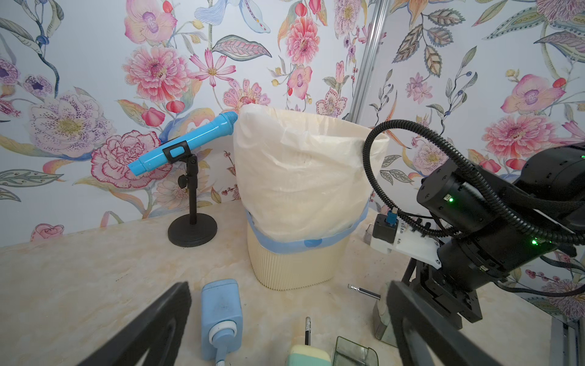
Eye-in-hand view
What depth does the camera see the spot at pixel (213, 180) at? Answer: roughly 61.1 cm
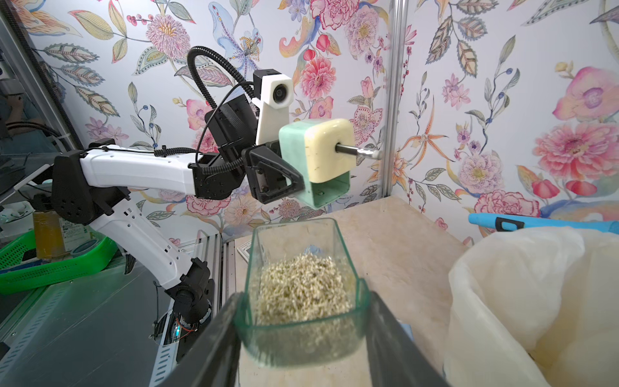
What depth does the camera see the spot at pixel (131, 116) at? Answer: roughly 64.5 cm
